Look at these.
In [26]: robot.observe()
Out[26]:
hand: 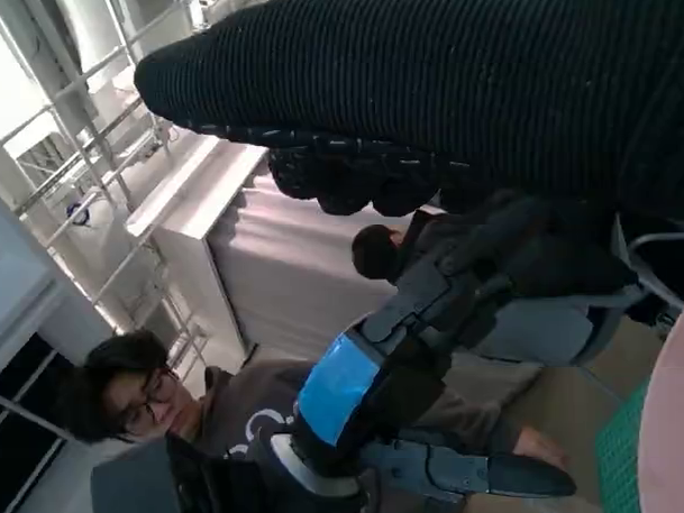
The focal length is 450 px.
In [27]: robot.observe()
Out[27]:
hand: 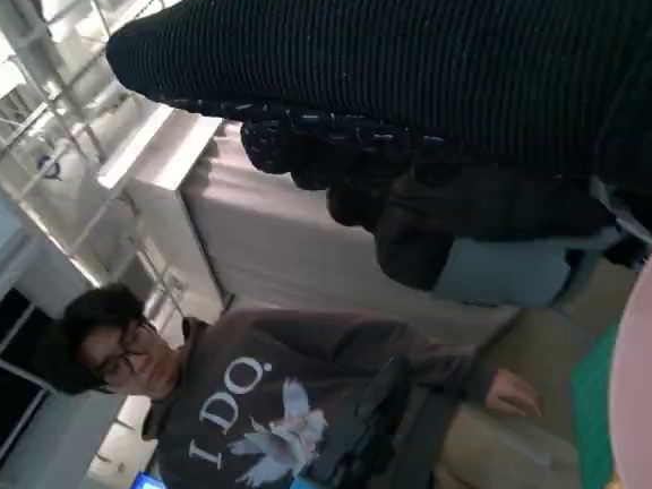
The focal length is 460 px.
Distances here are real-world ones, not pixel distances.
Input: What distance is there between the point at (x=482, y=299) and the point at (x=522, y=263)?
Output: 0.20 meters
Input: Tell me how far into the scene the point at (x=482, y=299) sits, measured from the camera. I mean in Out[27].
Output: 1.48 meters
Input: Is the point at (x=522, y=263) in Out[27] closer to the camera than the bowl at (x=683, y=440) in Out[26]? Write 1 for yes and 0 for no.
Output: 0
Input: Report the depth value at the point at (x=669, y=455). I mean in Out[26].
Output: 0.23 meters
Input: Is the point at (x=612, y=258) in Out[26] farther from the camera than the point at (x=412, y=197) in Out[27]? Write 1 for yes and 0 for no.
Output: 0
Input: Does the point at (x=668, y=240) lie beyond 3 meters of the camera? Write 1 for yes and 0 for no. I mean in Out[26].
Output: 0
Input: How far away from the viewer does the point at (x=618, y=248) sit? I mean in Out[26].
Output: 1.42 meters
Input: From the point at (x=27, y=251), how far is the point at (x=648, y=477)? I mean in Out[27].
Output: 2.39 meters
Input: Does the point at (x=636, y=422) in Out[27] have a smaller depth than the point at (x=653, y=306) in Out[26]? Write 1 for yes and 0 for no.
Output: 1
